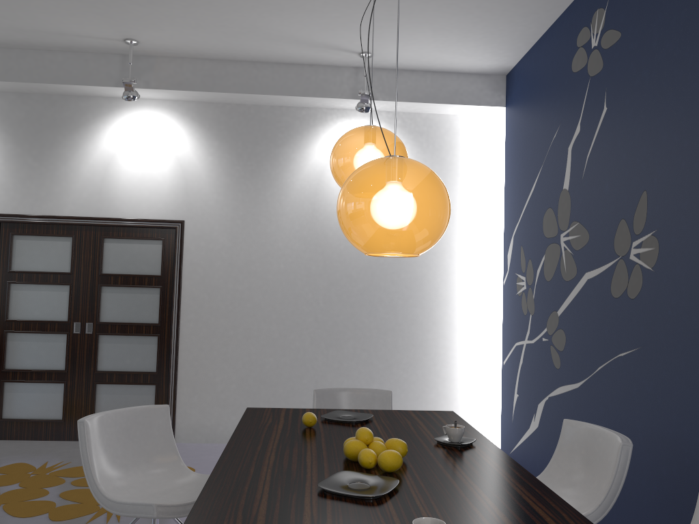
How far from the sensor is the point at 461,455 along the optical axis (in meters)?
2.38

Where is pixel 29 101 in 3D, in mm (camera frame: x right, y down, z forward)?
(-2984, -1500, 5648)

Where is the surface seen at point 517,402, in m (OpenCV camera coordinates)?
(1.41, 1.17, 5.07)

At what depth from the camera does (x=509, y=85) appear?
5554 millimetres

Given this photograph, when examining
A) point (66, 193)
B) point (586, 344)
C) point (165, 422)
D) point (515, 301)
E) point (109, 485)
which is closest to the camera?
point (109, 485)

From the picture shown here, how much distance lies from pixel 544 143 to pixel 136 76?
11.7ft

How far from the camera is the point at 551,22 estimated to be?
4567mm

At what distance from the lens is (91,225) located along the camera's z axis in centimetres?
562

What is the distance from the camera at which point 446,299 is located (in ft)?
19.1

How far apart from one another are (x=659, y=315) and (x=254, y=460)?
2.15 metres

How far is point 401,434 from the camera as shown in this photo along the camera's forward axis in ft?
8.88

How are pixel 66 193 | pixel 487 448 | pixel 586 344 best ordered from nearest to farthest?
pixel 487 448, pixel 586 344, pixel 66 193

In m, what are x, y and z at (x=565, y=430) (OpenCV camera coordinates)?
(1.10, 0.86, 3.07)

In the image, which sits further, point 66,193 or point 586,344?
point 66,193

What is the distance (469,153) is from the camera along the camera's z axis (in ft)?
19.4

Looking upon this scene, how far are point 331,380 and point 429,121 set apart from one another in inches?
105

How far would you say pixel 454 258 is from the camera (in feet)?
19.2

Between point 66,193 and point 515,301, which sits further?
point 66,193

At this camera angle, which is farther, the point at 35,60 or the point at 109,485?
the point at 35,60

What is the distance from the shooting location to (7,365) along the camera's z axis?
18.2 feet

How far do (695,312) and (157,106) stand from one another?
482 centimetres

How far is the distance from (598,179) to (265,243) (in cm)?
308

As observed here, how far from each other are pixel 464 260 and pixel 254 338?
214 cm
